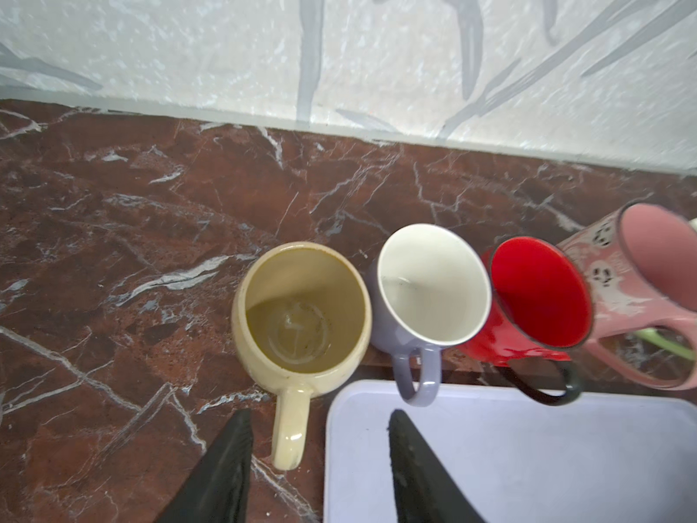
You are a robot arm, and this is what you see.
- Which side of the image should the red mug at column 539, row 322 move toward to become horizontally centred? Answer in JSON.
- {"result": "left"}
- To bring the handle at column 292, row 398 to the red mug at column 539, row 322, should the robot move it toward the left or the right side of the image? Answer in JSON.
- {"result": "right"}
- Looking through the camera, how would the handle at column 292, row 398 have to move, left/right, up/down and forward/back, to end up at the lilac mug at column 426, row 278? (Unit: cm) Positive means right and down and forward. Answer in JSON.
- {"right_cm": 10.7, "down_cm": -6.3, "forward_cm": 7.8}
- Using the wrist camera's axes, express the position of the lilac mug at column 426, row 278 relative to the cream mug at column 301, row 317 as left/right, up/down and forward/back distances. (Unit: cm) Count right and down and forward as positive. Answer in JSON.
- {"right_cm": 11.0, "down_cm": -3.4, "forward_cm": -1.6}
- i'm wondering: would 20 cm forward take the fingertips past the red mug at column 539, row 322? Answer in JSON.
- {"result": true}
